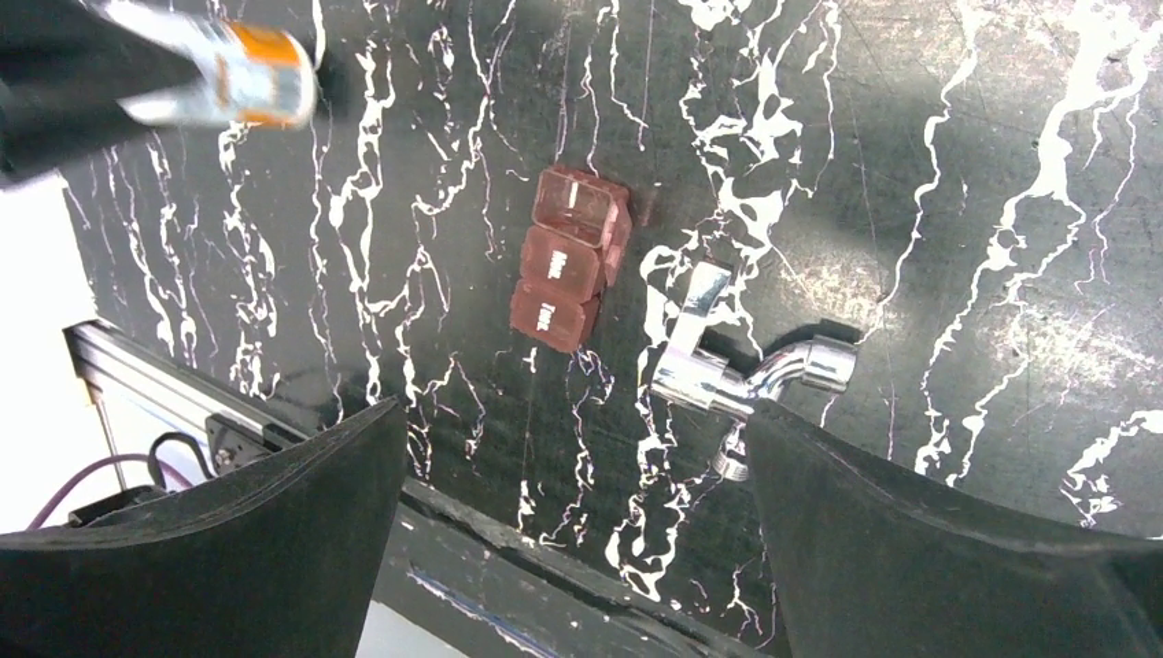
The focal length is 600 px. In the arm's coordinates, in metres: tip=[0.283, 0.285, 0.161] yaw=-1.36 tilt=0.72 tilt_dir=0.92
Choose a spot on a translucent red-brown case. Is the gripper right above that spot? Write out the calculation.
Translucent red-brown case: at (569, 262)
Going straight down, the gripper lands at: (734, 281)
Gap right in the image ≈ -0.072 m
Gap up in the image ≈ 0.006 m
Image right, in the arm's axes = (cos(yaw), sin(yaw)) = (cos(-1.36), sin(-1.36)) = (0.209, -0.978)
Image up, in the arm's axes = (-sin(yaw), cos(yaw)) = (0.978, 0.209)
Move = gap right * image right + gap up * image up = -0.072 * (0.209, -0.978) + 0.006 * (0.978, 0.209) = (-0.009, 0.072) m
Target = tip + move = (0.283, 0.285) + (-0.009, 0.072) = (0.274, 0.357) m
Length of the move = sqrt((-0.009)^2 + 0.072^2) = 0.073 m
Lined up (within 0.02 m)? 0.073 >= 0.02, so no
